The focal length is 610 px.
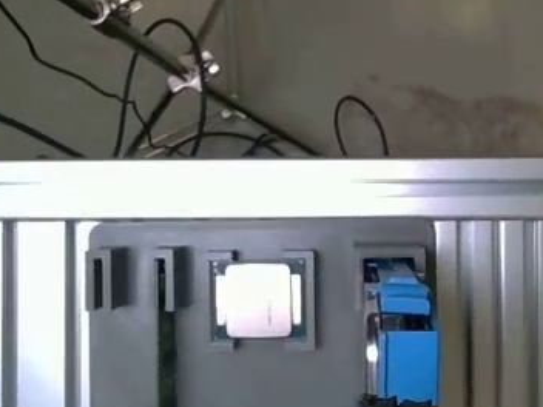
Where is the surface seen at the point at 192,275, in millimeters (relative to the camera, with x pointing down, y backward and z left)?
(42, -370, 46)

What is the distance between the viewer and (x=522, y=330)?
351mm

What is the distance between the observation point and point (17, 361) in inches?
15.57

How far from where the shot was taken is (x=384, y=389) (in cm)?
20.6

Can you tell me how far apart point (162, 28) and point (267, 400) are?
1.008m

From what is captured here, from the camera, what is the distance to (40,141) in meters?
1.293

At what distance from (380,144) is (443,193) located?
32.47 inches

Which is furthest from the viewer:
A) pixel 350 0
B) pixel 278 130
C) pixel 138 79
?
pixel 138 79

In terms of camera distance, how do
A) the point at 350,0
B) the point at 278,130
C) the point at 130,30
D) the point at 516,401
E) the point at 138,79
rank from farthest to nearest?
the point at 138,79 → the point at 350,0 → the point at 278,130 → the point at 130,30 → the point at 516,401

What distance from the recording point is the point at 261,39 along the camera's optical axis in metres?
1.204

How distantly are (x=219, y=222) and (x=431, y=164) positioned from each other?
0.132 meters

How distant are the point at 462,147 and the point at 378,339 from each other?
39.79 inches

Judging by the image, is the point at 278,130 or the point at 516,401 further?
the point at 278,130

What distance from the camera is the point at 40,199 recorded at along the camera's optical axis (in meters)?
0.392

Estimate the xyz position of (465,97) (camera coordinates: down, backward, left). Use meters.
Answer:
(-0.208, -1.151, -0.380)

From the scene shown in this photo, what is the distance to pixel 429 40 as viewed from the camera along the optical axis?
45.73 inches

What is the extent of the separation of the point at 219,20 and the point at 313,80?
22.3cm

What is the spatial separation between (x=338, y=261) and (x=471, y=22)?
3.124ft

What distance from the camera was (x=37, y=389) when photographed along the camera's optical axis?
0.393 meters

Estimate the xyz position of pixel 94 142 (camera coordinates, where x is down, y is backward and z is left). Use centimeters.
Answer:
(-12.3, -127.2, 35.1)

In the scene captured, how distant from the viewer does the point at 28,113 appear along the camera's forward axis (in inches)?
51.11

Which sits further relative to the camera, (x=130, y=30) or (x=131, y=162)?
(x=130, y=30)
